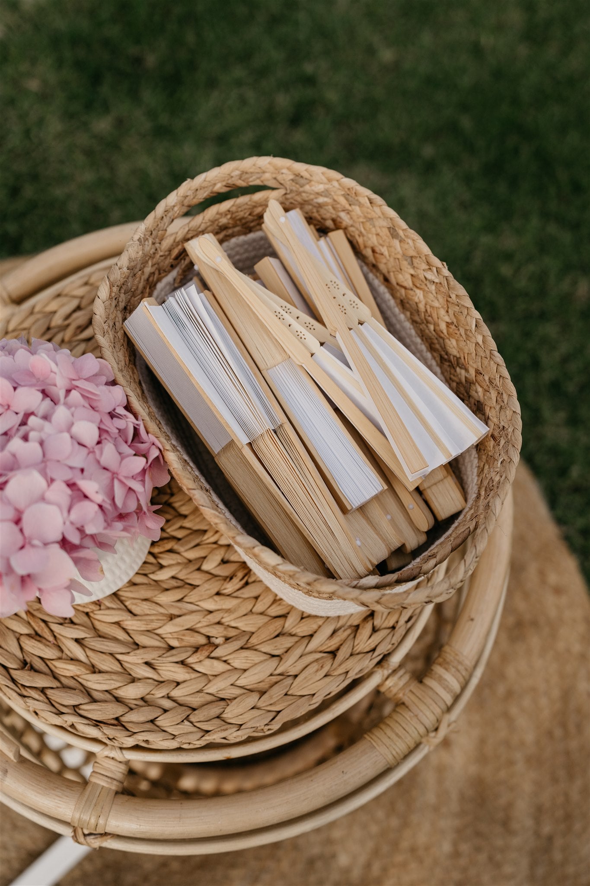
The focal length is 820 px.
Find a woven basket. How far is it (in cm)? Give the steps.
Location: (405, 291)
Edges: (189, 181), (486, 540)
Size in pixels = √((486 − 189)² + (540 − 181)²) = 466 px
True size ≈ 29.0 cm
Depth = focal length × true size / size in pixels = 820 × 29.0 / 466 = 51.0 cm
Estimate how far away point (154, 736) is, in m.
0.49
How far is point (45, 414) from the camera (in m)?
0.42
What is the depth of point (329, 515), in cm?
48.2
